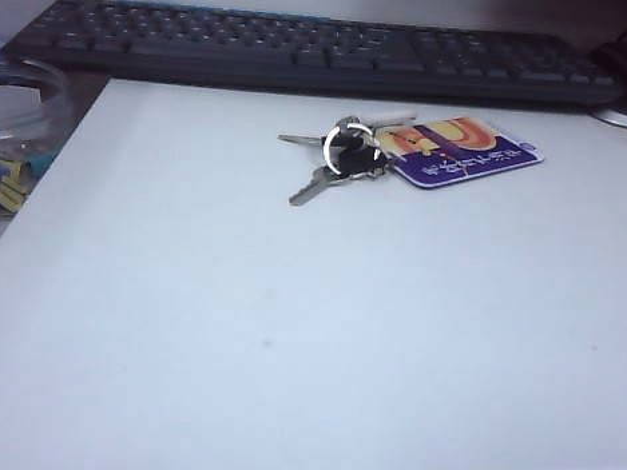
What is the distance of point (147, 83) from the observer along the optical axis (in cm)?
43.8

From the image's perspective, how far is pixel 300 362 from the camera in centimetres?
23.0

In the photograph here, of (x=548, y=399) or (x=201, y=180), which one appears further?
(x=201, y=180)

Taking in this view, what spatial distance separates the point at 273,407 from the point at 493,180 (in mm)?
222

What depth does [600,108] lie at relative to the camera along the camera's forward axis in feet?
1.534

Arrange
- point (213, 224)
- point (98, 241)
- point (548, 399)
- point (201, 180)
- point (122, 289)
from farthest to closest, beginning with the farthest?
1. point (201, 180)
2. point (213, 224)
3. point (98, 241)
4. point (122, 289)
5. point (548, 399)

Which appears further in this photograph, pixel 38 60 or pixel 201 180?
pixel 38 60

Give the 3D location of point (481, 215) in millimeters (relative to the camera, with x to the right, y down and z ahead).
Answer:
(93, -11, 334)

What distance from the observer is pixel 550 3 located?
1.799 feet

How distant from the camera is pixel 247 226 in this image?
303mm

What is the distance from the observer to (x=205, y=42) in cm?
45.9

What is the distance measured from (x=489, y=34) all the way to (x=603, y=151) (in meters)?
0.173

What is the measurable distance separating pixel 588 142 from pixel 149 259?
321 mm

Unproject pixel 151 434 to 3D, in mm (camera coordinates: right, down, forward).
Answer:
(-53, 65, 197)

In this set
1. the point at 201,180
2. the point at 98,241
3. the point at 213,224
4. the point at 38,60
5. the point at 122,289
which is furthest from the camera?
the point at 38,60

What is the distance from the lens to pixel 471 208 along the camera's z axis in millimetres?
339

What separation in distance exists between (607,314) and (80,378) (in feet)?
0.732

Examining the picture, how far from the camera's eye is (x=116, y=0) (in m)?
0.544

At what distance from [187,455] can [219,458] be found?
0.010m

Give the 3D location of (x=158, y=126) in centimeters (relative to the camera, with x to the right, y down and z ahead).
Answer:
(-9.6, -6.7, 38.5)

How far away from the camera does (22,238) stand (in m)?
0.277

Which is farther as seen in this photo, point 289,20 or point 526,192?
point 289,20

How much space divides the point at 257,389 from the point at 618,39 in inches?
18.90
